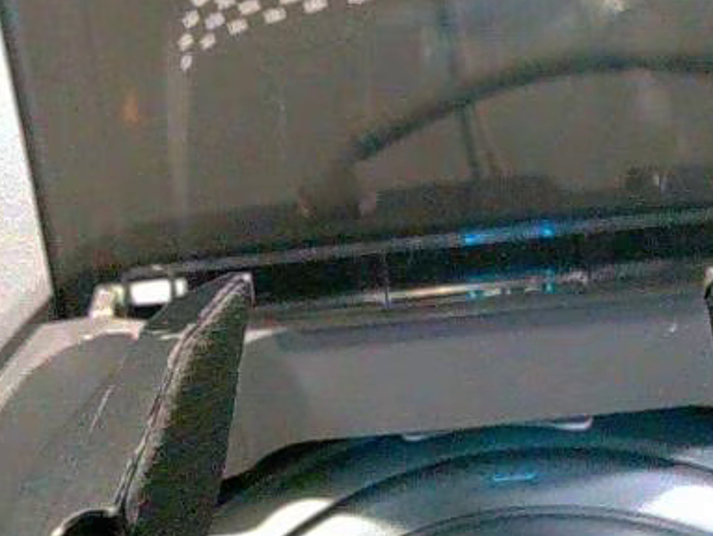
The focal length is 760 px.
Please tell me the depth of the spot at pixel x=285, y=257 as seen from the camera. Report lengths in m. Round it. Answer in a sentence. From where the picture was taken, the spot at pixel x=285, y=257 is about 0.35 meters away.
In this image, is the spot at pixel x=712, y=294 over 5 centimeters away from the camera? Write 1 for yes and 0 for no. 1
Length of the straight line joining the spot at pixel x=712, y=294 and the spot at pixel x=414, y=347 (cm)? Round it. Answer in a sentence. In the real scene, the spot at pixel x=712, y=294 and the spot at pixel x=414, y=347 are separated by 22 centimeters, point to point.
